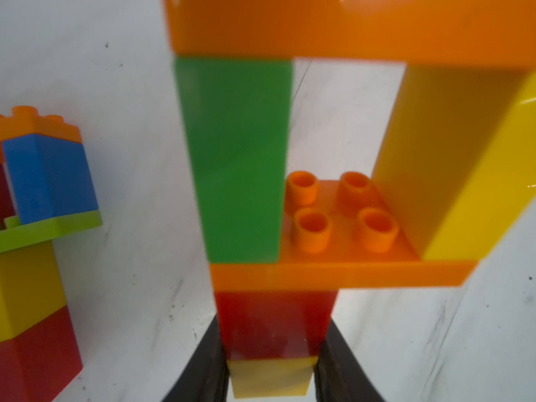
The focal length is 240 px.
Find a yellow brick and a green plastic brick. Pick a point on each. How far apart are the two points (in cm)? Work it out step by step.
Yellow brick: at (1, 291), depth ≈ 11.2 cm
Green plastic brick: at (10, 239), depth ≈ 11.2 cm
Offset in the image plane ≈ 2.4 cm
Depth offset = 11.2 - 11.2 = 0.0 cm
Total distance = √(offset in the image plane² + depth offset²) = √(2.4² + 0.0²) = 2.4 cm
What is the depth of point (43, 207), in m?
0.113
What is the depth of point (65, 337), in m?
0.136
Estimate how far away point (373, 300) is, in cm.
15.2
